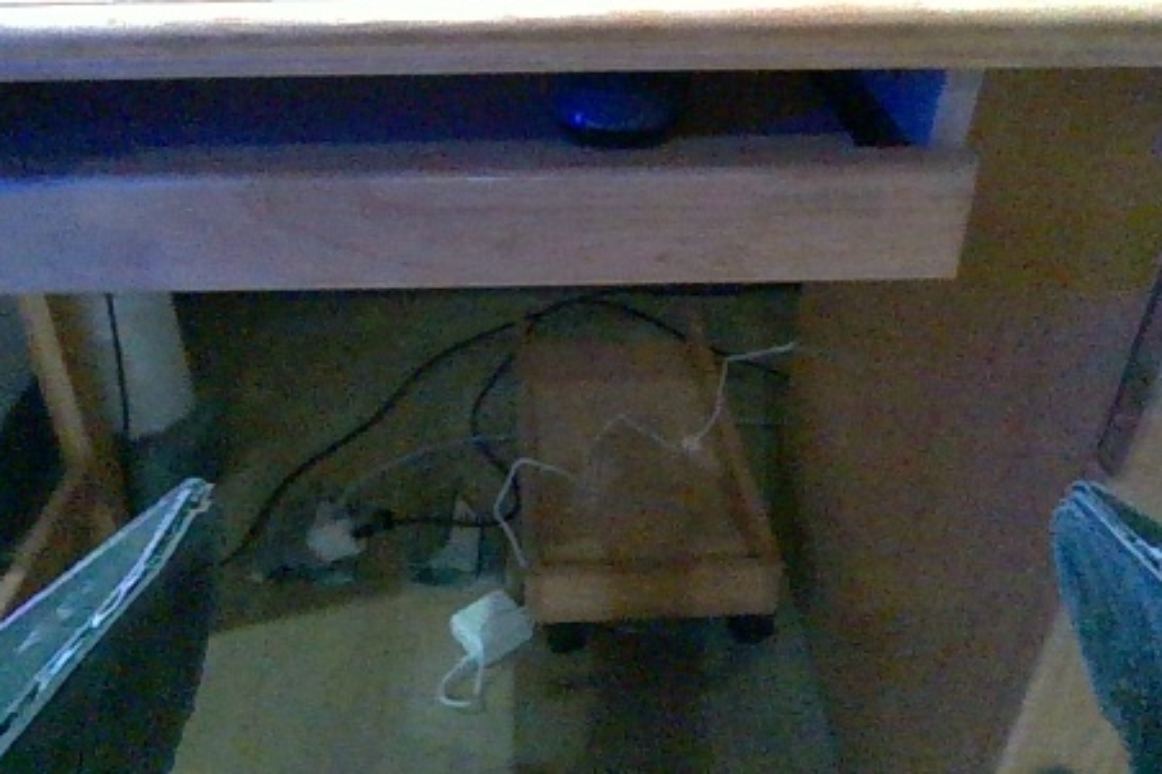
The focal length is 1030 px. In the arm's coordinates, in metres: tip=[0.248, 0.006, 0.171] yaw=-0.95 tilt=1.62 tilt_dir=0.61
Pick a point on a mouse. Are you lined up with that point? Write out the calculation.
Mouse: pixel (620, 114)
Where the gripper would land if lowered straight down: (624, 690)
Offset right in the picture ≈ 0.017 m
Offset up in the picture ≈ 0.269 m
Picture right, in the arm's axes = (cos(yaw), sin(yaw)) = (cos(-0.95), sin(-0.95)) = (0.582, -0.813)
Picture up, in the arm's axes = (-sin(yaw), cos(yaw)) = (0.813, 0.582)
Move = offset right × picture right + offset up × picture up = 0.017 × (0.582, -0.813) + 0.269 × (0.813, 0.582) = (0.229, 0.143) m
Target = tip + move = (0.248, 0.006) + (0.229, 0.143) = (0.477, 0.149) m
Length of the move = √(0.229² + 0.143²) = 0.270 m
Lined up (within 0.02 m)? 0.270 ≥ 0.02, so no
